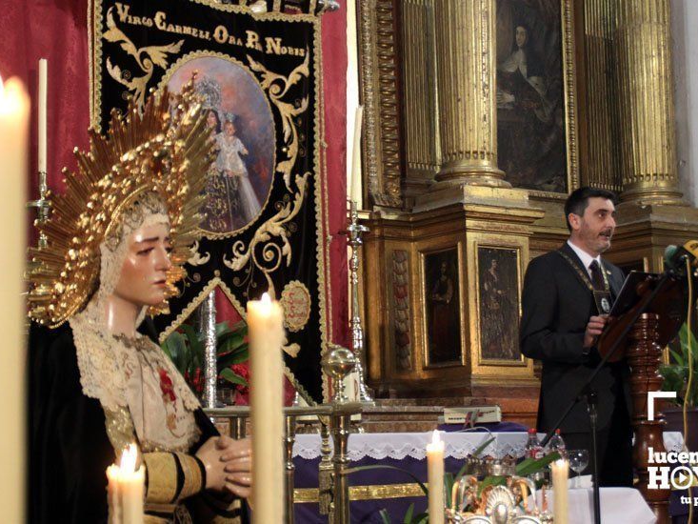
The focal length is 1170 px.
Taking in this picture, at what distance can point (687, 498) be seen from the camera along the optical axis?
4506 millimetres

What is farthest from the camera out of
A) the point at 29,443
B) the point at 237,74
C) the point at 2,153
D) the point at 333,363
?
the point at 237,74

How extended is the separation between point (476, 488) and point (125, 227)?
1.08 meters

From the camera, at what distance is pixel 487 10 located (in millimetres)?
8200

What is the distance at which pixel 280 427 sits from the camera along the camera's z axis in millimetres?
512

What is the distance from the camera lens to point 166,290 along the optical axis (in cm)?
292

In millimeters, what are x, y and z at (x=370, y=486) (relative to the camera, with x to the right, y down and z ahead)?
(98, 1000, 5235)

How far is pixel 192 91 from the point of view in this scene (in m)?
3.06

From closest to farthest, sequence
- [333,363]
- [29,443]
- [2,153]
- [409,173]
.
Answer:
[2,153] → [29,443] → [333,363] → [409,173]

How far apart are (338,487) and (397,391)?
4.48 m

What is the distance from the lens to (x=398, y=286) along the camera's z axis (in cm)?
820

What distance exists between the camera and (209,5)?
22.5ft

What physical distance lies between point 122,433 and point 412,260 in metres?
5.65

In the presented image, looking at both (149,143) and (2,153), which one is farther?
(149,143)

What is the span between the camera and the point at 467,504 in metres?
2.86

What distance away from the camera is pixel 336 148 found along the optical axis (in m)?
7.55

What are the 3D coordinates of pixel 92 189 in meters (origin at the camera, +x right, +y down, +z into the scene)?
(-0.63, -0.18, 2.87)

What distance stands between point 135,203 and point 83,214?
0.43ft

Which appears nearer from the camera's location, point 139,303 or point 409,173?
point 139,303

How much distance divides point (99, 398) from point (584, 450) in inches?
87.8

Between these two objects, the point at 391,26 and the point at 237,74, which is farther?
the point at 391,26

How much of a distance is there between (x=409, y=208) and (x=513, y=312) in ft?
3.48

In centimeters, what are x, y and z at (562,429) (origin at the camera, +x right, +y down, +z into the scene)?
(88, 69, 486)
